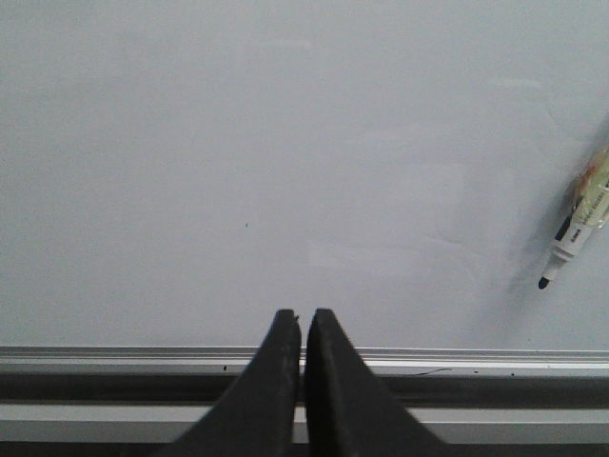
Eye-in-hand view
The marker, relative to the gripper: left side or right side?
right
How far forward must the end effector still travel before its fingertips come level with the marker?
14.2 cm
